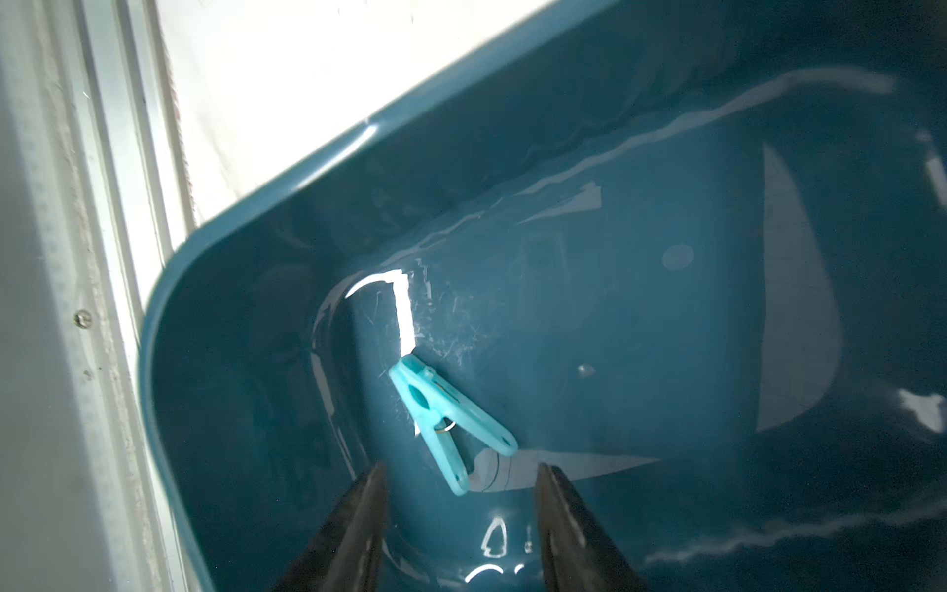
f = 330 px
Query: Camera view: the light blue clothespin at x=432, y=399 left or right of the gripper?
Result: Compared with the jaws, the light blue clothespin at x=432, y=399 is off to the left.
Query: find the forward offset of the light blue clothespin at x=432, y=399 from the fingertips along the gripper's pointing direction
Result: The light blue clothespin at x=432, y=399 lies ahead of the gripper tips, along the gripper axis, by 0.037 meters.
